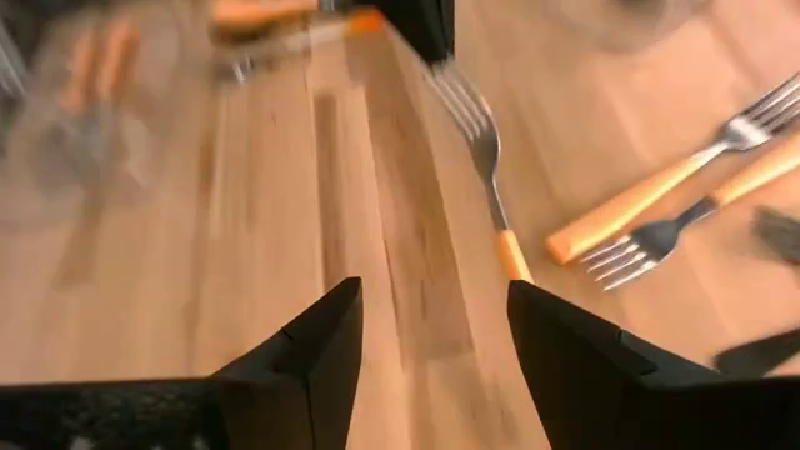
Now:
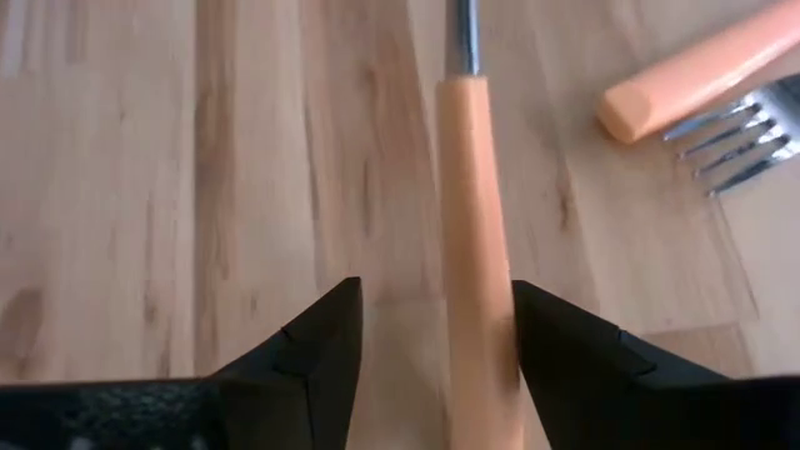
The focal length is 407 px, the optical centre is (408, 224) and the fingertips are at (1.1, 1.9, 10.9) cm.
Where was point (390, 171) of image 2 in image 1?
[436, 286]
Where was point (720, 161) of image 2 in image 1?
[611, 272]
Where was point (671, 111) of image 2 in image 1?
[582, 247]
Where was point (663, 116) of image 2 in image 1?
[578, 250]
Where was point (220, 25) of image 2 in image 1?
[334, 203]
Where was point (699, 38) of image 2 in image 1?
[598, 202]
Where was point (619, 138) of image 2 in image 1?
[557, 262]
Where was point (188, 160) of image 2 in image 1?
[320, 279]
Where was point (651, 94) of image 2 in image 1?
[570, 238]
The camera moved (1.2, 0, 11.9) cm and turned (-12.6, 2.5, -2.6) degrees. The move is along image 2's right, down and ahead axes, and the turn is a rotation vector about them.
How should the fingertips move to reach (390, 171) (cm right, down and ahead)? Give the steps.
In image 1: (436, 286)
Lens distortion: small
Corrected for the turn = (436, 286) rotated by (12.6, -2.5, 2.6) degrees = (417, 197)
Disparity in x = 417 - 390 = 27 px
Pixels from centre = 417 - 408 = 9 px
Depth = (focal length * move right - pixels from centre * move ahead) / disparity = (407 * 1.2 - 9 * 11.9) / 27 = (488.4 - 107.1) / 27 = 381.3 / 27 = 14.1 cm
Right of the camera = (x - centre x) * depth / focal length = (390 - 408) * 14.1 / 407 = -0.6 cm
Down from the camera = (y - centre y) * depth / focal length = (171 - 224) * 14.1 / 407 = -1.8 cm
From the fingertips = (right, down, depth) - fingertips = (-0.6, -1.8, 14.1) - (1.1, 1.9, 10.9) = (-1.7, -3.7, 3.2) cm
Is that point where the fingertips would close? no
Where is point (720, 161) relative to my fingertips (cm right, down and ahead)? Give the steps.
In image 1: (611, 272)
Lens distortion: small
Corrected for the turn = (611, 272) rotated by (12.6, -2.5, 2.6) degrees = (588, 191)
Disparity in x = 588 - 720 = -132 px
Pixels from centre = 588 - 408 = 180 px
Depth = (focal length * move right - pixels from centre * move ahead) / disparity = (407 * 1.2 - 180 * 11.9) / (-132) = (488.4 - 2142) / (-132) = -1653.6 / (-132) = 12.5 cm
Right of the camera = (x - centre x) * depth / focal length = (720 - 408) * 12.5 / 407 = 9.6 cm
Down from the camera = (y - centre y) * depth / focal length = (161 - 224) * 12.5 / 407 = -1.9 cm
From the fingertips = (right, down, depth) - fingertips = (9.6, -1.9, 12.5) - (1.1, 1.9, 10.9) = (8.5, -3.8, 1.6) cm
Is that point where the fingertips would close? no
